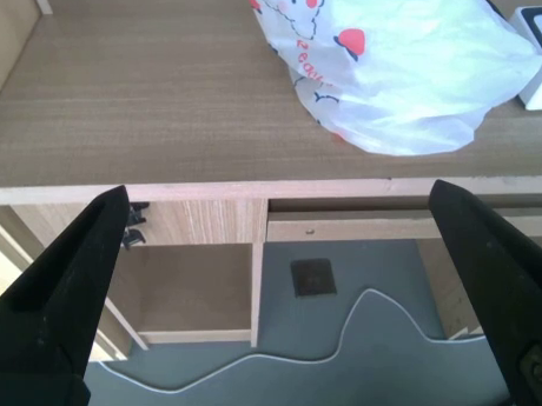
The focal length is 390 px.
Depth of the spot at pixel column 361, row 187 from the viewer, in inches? 15.5
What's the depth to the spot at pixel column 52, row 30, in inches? 20.1
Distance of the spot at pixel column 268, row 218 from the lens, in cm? 46.4
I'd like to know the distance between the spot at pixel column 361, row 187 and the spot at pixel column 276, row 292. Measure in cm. 66.9
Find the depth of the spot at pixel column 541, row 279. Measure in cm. 9.0
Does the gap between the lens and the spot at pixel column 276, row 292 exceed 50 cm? Yes
